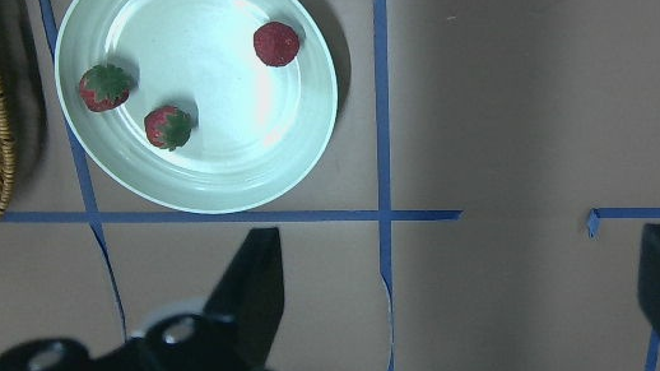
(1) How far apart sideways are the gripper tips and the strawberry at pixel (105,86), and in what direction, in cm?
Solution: 23 cm to the left
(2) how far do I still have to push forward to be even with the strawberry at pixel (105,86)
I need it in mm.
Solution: about 251 mm
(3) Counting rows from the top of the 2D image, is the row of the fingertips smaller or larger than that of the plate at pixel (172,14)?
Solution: larger
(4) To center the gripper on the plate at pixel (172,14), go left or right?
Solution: left
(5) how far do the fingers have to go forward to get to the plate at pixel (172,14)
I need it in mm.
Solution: about 269 mm
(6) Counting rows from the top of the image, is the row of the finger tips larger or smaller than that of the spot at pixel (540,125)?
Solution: larger
